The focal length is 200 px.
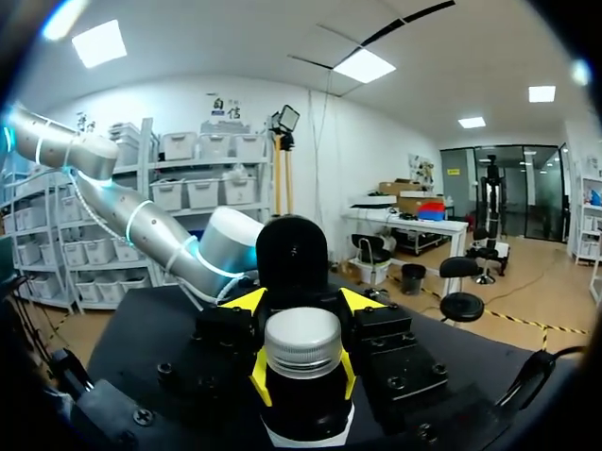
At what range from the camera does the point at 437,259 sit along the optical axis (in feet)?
7.823

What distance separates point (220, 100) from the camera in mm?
1762

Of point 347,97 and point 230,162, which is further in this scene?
point 347,97

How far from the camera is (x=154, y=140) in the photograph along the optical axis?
1.389 m

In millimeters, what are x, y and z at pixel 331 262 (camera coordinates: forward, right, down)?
(2650, 409, 506)

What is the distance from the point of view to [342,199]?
8.656 ft

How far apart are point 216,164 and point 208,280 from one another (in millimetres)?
1546

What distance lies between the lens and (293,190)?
2294 millimetres

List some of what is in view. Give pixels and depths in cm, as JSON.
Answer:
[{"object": "cap", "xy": [302, 375], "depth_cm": 7.6}]

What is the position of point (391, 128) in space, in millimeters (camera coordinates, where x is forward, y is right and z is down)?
(2974, 1601, -1724)

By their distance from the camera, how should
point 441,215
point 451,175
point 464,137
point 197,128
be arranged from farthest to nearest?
point 451,175 → point 464,137 → point 197,128 → point 441,215

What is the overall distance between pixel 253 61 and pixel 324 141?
1357 millimetres

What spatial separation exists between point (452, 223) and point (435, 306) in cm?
76.2

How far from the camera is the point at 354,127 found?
102.55 inches

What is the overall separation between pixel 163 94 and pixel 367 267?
291.9cm

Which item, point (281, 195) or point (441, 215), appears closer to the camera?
point (441, 215)

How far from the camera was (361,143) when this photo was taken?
268.9cm

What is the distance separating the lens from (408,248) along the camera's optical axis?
270.9cm
